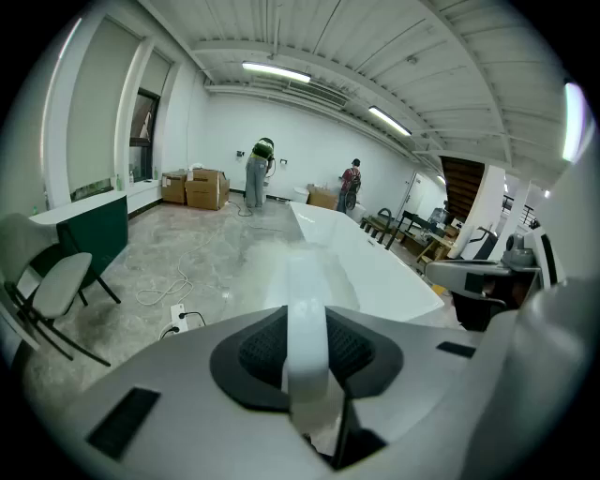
Comparing pixel <396, 217> with pixel <341, 138>, the nearer to the camera is pixel <341, 138>.
Of the pair pixel <371, 211> and pixel <382, 155>, the one farther out is pixel <371, 211>.
The distance separating pixel <371, 211> and pixel <412, 187> is roughly 1.96 meters.
In camera coordinates, pixel <289, 176> has a depth of 3.51 meters.
